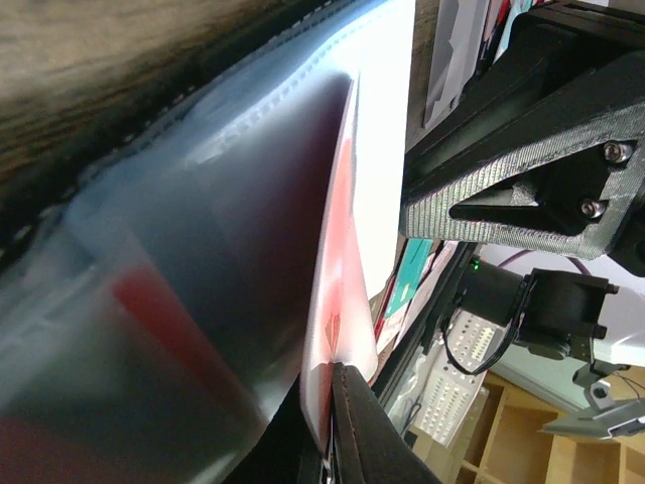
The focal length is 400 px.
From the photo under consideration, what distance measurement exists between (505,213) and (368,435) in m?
0.100

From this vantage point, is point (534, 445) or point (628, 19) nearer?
point (628, 19)

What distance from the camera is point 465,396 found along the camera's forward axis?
695 mm

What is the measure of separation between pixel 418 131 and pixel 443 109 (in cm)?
2.6

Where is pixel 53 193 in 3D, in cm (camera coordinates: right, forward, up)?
(-3.0, 4.2, 0.6)

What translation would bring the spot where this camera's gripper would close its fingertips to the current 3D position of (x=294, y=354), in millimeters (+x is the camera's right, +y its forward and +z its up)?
(-10, 18, 3)

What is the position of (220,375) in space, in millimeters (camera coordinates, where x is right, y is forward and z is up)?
(-22, 80, -27)

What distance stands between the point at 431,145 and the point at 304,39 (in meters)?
0.074

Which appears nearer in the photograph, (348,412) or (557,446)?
(348,412)

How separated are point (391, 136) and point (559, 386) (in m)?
4.012

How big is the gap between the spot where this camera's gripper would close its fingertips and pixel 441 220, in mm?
62

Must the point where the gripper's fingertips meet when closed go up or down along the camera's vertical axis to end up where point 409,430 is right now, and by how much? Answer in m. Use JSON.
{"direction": "down", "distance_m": 0.331}

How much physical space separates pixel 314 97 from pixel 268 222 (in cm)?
2.2

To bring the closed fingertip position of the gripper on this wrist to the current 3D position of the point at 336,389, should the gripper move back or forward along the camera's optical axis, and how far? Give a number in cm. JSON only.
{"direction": "back", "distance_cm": 1.7}

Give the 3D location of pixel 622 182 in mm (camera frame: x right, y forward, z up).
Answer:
(89, 118, 19)

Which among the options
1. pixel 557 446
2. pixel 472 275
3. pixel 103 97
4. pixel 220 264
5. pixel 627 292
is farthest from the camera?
pixel 557 446

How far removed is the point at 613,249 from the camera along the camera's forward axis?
0.139 meters

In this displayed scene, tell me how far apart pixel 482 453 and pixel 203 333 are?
3945 mm

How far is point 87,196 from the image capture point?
4.4 centimetres

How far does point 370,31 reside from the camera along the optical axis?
0.068 m

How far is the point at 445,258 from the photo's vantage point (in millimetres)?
335

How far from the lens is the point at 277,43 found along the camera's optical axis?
2.34 inches

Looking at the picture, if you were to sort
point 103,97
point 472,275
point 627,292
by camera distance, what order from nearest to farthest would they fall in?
1. point 103,97
2. point 627,292
3. point 472,275

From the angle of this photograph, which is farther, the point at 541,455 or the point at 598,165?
the point at 541,455

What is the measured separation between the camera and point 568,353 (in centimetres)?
38.6

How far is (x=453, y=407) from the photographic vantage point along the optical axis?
73.5 centimetres

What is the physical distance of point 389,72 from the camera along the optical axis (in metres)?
0.079
